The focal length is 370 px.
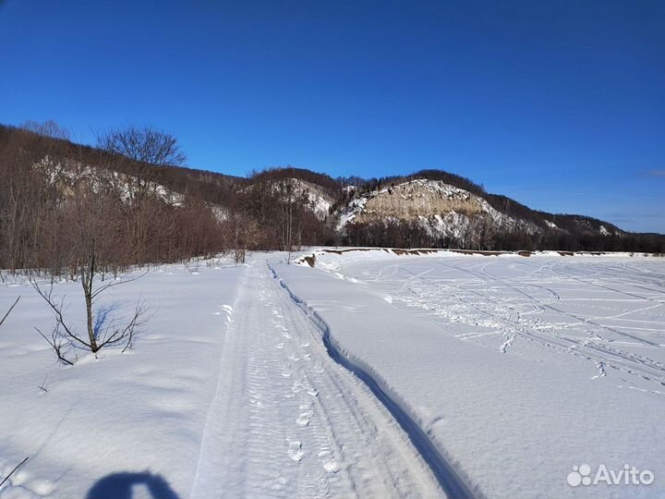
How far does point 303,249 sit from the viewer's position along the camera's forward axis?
5309cm

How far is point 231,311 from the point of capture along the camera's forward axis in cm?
970

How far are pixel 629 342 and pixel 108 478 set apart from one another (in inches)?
456

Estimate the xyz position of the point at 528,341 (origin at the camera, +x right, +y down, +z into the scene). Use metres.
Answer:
(4.87, 2.28, 9.14)

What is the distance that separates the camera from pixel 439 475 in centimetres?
321

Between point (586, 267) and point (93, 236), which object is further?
point (586, 267)

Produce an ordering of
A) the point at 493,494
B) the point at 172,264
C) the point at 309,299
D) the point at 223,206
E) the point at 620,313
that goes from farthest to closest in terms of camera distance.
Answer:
the point at 223,206 → the point at 172,264 → the point at 620,313 → the point at 309,299 → the point at 493,494

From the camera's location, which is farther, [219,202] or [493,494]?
[219,202]

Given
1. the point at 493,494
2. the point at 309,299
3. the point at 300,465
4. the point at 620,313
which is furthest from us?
the point at 620,313

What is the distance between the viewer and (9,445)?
3041 millimetres

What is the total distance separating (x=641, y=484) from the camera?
2.87 metres

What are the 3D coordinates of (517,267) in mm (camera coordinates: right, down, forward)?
(20333, 1977, 40406)

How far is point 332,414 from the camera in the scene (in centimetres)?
424

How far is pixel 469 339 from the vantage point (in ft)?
29.6

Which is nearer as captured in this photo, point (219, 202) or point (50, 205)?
point (50, 205)

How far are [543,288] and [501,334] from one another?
542 inches

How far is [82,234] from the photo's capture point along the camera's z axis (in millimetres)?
8359

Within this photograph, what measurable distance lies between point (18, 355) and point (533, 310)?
48.5 ft

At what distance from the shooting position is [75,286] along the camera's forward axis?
13102mm

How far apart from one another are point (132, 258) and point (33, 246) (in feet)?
15.3

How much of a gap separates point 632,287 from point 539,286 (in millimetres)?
6417

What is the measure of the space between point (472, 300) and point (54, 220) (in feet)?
62.5

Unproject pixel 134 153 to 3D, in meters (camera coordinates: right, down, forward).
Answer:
(-17.60, -8.49, 32.69)
